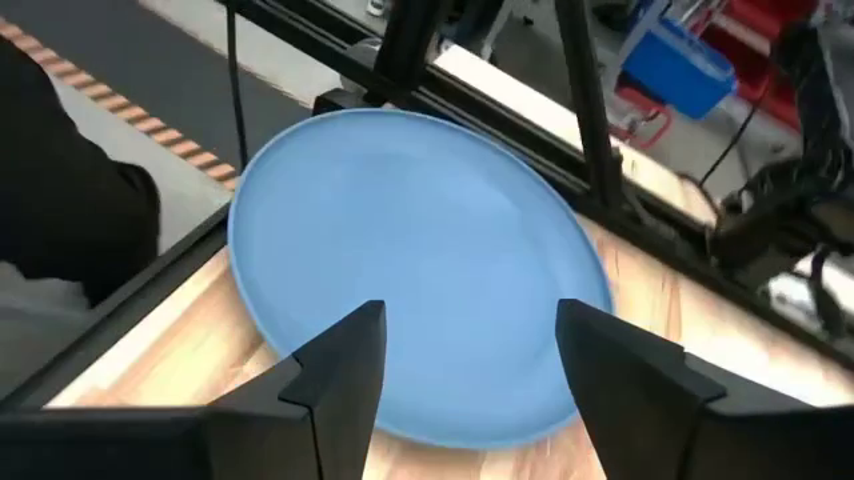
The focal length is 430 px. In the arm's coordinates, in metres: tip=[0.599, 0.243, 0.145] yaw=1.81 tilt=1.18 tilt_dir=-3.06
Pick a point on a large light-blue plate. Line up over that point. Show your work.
Large light-blue plate: at (402, 254)
Spot straight below the gripper: (350, 469)
Error right in the picture ≈ 0.015 m
Error up in the picture ≈ 0.131 m
Picture right, in the arm's axes = (cos(yaw), sin(yaw)) = (cos(1.81), sin(1.81)) = (-0.237, 0.972)
Picture up, in the arm's axes = (-sin(yaw), cos(yaw)) = (-0.972, -0.237)
Move = error right × picture right + error up × picture up = 0.015 × (-0.237, 0.972) + 0.131 × (-0.972, -0.237) = (-0.131, -0.016) m
New position = tip + move = (0.599, 0.243) + (-0.131, -0.016) = (0.468, 0.227) m
Length of the move = √((-0.131)² + (-0.016)²) = 0.132 m
Lined up to begin with (within 0.02 m)? 0.132 ≥ 0.02, so no
